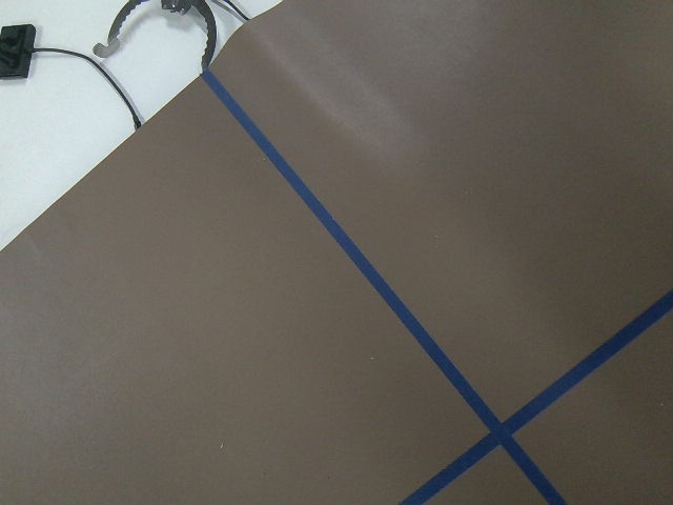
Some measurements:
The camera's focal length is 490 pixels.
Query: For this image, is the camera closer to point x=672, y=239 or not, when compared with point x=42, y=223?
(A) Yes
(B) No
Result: A
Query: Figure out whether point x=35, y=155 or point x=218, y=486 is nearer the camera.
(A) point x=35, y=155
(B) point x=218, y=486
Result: B
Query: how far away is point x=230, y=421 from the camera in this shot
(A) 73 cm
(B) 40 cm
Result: B
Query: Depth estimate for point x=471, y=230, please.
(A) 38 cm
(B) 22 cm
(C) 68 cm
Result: A
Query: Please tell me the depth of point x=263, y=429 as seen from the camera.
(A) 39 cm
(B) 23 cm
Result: A
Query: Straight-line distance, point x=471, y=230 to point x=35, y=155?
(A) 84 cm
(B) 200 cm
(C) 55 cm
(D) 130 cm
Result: C
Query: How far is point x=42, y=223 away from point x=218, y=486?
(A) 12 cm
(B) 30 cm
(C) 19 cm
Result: B
